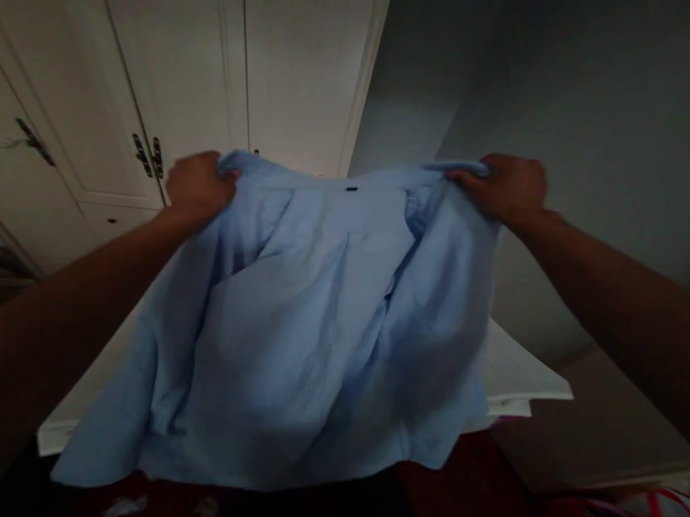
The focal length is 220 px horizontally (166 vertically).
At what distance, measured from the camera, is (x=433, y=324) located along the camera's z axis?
35.4cm

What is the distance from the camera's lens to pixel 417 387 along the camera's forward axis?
0.361 m

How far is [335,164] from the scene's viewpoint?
3.525ft

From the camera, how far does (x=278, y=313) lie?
0.306 metres

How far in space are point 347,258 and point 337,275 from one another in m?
0.037

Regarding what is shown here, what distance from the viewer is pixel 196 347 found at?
0.963ft

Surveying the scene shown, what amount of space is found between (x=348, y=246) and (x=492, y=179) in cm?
21.0

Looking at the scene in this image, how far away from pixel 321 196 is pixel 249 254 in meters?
0.166

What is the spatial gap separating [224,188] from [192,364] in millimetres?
320

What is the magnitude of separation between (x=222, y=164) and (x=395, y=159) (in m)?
1.259

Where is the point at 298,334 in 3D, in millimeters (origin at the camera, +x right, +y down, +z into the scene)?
(-68, 146, 315)

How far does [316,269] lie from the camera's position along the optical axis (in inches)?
12.59

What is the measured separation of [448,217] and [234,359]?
41.4 centimetres

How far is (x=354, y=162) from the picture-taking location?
110.6 cm

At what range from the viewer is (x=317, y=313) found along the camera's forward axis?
12.74 inches

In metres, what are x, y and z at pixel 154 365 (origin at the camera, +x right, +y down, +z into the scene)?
(-0.264, 0.197, 0.282)

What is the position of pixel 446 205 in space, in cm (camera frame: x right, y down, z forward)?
(14.9, -10.5, 35.5)

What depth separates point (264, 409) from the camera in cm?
31.7
